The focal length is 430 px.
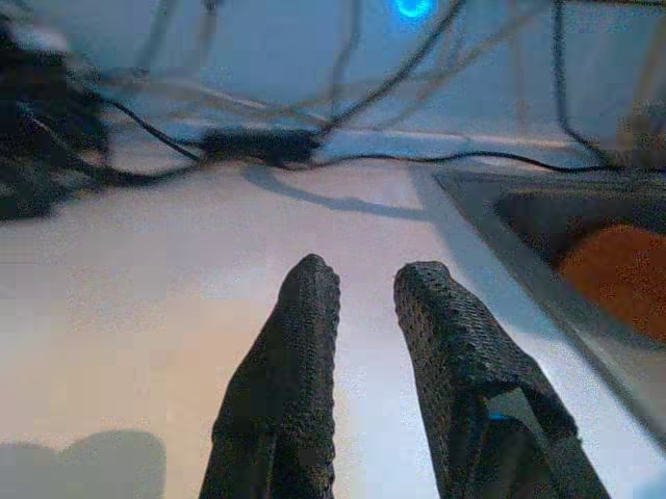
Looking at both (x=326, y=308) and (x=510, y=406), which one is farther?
(x=326, y=308)

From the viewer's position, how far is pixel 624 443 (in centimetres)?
15.2

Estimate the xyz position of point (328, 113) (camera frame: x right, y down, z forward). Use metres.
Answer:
(-0.013, -0.173, 0.530)

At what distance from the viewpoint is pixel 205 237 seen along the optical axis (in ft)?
0.990

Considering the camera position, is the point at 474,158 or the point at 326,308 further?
the point at 474,158

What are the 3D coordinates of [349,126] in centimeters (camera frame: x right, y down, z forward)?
(1.4, -16.0, 54.0)

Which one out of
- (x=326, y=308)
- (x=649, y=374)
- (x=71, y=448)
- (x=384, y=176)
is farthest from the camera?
(x=384, y=176)

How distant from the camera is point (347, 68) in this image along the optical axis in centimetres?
50.7

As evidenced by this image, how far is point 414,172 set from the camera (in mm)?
501

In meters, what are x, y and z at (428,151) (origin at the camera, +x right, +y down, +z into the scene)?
(0.117, -0.129, 0.544)

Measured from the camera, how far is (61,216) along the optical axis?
31.9 cm

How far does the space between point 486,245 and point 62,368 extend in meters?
0.272

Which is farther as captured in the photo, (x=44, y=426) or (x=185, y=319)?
(x=185, y=319)

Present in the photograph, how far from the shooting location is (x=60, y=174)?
0.380 m

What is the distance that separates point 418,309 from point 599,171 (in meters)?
0.578

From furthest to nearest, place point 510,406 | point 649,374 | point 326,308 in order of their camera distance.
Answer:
point 649,374
point 326,308
point 510,406

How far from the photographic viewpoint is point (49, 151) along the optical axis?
0.385m

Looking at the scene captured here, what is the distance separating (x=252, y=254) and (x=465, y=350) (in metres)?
0.230

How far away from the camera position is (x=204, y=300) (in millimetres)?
226

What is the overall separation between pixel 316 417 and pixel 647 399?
17.1 cm

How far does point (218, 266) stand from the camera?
263 millimetres

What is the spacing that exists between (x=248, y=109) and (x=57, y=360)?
41.6 centimetres

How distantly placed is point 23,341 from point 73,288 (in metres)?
0.047
